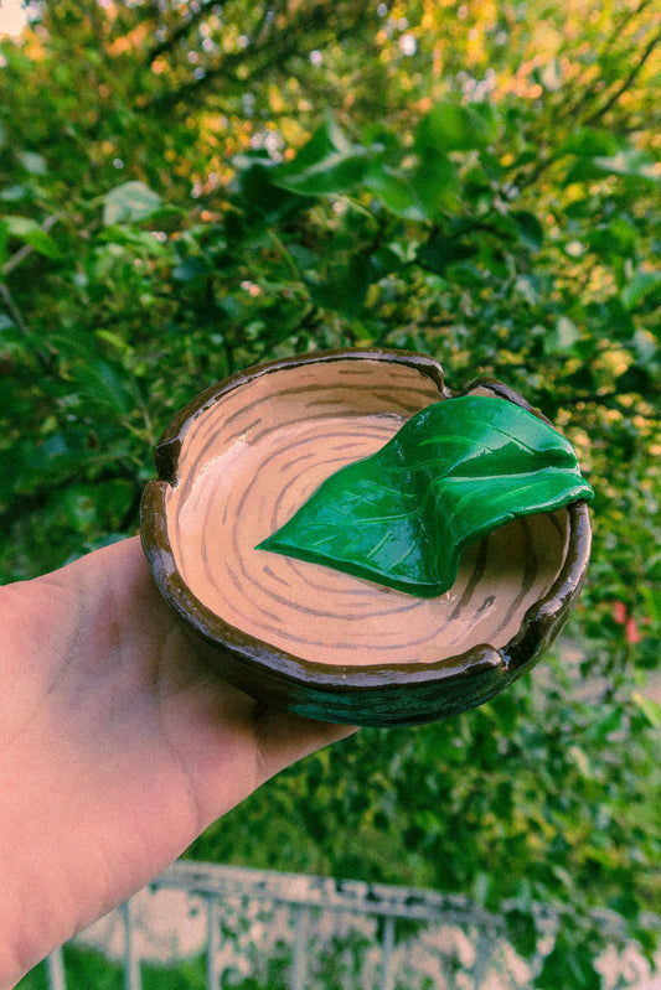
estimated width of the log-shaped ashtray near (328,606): 11.5 cm
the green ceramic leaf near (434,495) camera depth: 20.9 cm
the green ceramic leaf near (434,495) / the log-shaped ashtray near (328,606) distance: 4.2 cm
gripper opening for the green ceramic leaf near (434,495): 4.4 cm
